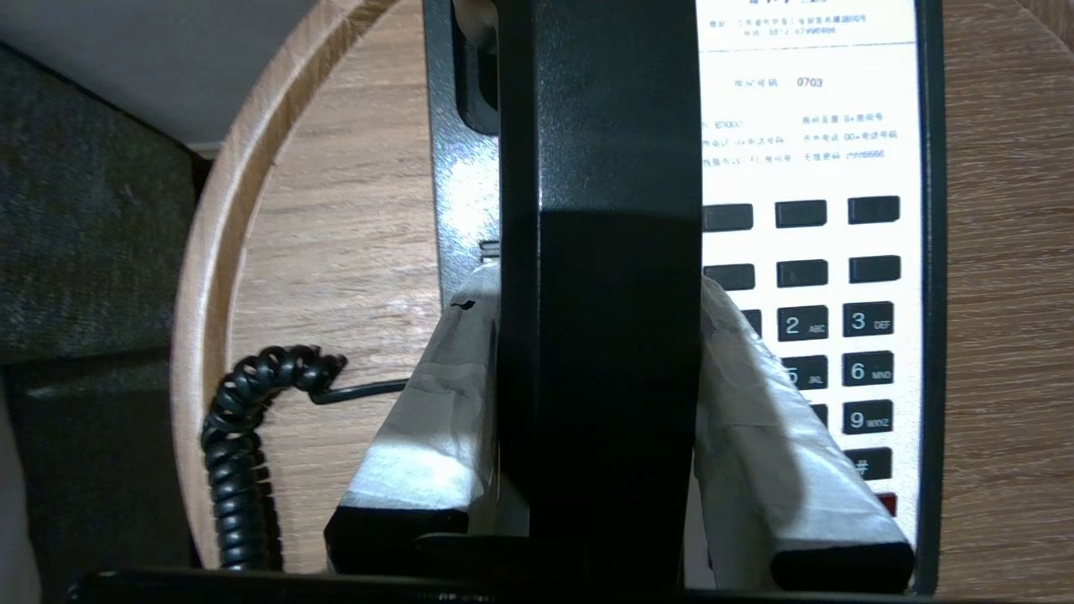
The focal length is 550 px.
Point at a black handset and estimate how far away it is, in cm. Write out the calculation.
Location: (600, 209)
Edge pixels: (502, 294), (699, 292)
Size in pixels = √((699 - 502)² + (294 - 292)²) = 197 px
Real size ≈ 3.3 cm
Distance = focal length · real size / size in pixels = 550 · 3.3 / 197 = 9.2 cm
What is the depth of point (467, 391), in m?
0.080
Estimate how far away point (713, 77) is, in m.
0.185
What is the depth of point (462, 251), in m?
0.199
